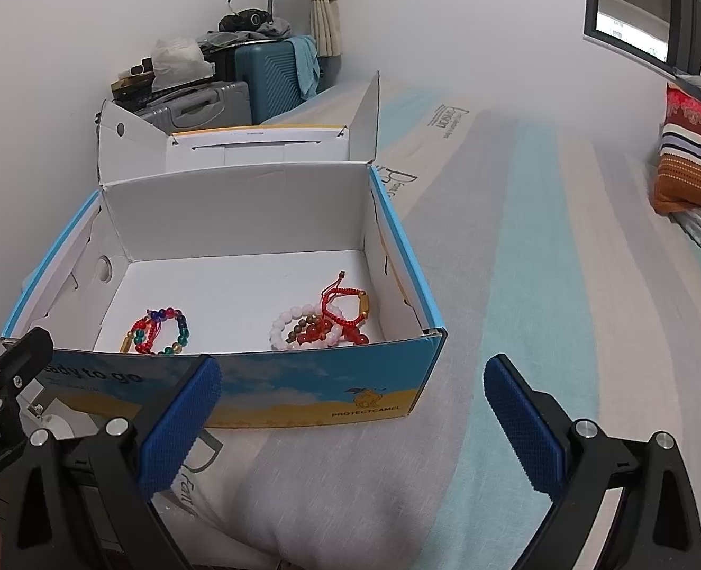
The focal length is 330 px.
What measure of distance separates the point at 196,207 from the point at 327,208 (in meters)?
0.15

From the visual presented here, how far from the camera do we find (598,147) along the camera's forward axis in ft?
2.73

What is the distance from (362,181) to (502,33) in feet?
3.43

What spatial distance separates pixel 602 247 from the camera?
0.46 m

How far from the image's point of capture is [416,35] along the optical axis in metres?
0.95

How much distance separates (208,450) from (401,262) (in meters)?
0.22

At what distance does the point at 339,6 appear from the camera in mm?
958

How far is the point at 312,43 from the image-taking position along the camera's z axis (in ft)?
3.21

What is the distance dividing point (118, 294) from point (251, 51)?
0.87m

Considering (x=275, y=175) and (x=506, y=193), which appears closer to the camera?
(x=275, y=175)

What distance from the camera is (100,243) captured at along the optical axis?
30.2 centimetres

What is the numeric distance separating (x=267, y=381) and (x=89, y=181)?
0.96m

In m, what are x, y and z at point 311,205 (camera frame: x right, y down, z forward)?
(-0.044, -0.090, 0.361)

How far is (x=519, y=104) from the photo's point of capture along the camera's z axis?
0.95m

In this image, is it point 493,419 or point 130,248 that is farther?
point 130,248

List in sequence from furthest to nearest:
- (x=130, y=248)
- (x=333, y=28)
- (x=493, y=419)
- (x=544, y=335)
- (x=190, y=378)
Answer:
(x=333, y=28) → (x=130, y=248) → (x=544, y=335) → (x=493, y=419) → (x=190, y=378)

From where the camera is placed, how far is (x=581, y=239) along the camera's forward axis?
46.9cm

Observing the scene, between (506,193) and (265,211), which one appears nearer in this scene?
(265,211)

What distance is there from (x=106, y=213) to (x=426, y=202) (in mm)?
481

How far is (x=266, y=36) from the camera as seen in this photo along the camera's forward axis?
85.9 centimetres

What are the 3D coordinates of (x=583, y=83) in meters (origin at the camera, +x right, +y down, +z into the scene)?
(0.837, -0.711, 0.773)

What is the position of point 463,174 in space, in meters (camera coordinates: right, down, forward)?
(0.239, -0.230, 0.631)

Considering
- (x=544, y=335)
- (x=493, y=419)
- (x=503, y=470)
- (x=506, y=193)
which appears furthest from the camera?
(x=506, y=193)
